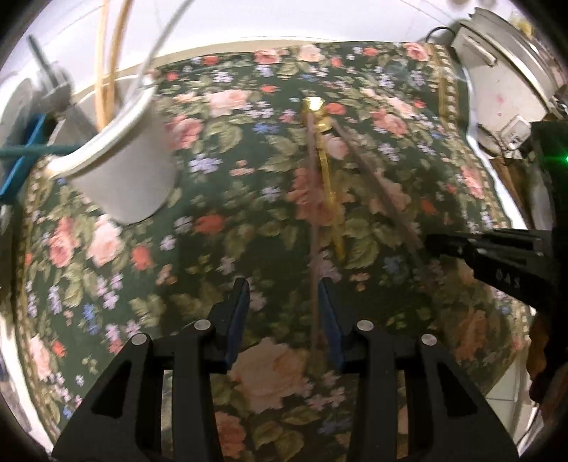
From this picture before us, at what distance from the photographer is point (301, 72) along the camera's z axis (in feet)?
0.871

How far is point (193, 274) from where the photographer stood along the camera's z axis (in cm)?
14.7

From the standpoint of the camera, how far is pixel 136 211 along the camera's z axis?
0.470 ft

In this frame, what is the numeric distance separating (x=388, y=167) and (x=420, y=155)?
0.210 ft

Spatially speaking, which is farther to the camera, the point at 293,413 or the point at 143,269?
the point at 143,269

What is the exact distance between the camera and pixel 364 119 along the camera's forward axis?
0.768 feet

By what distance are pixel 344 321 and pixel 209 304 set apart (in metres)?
0.100

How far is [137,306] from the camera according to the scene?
13.1 centimetres

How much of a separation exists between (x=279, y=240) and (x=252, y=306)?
5.3cm

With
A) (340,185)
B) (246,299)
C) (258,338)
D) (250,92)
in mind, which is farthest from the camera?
(250,92)

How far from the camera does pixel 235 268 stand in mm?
153

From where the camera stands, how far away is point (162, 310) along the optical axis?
0.134 meters

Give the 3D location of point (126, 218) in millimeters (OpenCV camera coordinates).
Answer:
(-129, -9, 144)

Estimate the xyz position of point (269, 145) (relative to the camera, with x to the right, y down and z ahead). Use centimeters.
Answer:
(-1.5, -8.1, 20.0)

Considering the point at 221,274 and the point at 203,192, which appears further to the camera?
the point at 203,192

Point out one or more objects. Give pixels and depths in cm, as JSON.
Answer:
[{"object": "cup", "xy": [131, 171], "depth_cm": 11.2}]

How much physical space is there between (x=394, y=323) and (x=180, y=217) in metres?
0.195

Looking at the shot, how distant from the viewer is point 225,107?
0.709 ft
